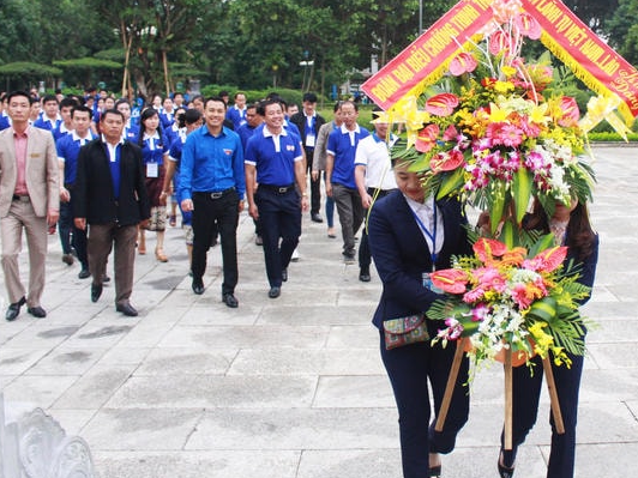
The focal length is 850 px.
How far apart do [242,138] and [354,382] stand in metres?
5.60

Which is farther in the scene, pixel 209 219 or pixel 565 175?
pixel 209 219

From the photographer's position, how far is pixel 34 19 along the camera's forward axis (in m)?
42.0

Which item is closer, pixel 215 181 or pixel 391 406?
pixel 391 406

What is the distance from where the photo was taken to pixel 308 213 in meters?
12.2

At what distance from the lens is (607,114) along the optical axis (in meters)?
3.25

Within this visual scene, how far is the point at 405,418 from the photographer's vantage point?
11.6 ft

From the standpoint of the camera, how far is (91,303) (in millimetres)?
7481

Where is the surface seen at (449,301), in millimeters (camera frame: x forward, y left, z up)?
(3304, -508, -243)

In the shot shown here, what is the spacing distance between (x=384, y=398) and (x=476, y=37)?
2.42 metres

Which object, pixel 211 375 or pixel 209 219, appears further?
pixel 209 219

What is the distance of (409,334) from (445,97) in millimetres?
963

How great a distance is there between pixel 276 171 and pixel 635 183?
9.03 metres

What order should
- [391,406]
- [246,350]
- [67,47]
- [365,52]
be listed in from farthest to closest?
[67,47] > [365,52] > [246,350] > [391,406]

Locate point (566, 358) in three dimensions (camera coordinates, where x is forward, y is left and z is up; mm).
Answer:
(3201, -943, -457)

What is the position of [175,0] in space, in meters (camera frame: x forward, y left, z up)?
(25.63, 4.26, 7.11)

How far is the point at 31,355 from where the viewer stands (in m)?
6.09

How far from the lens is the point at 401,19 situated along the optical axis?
28.2 metres

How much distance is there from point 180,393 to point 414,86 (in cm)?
262

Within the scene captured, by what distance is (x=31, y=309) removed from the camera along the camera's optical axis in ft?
23.2

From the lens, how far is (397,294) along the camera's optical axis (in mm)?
3433

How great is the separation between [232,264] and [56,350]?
5.55 feet

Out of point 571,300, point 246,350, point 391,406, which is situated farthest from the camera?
point 246,350
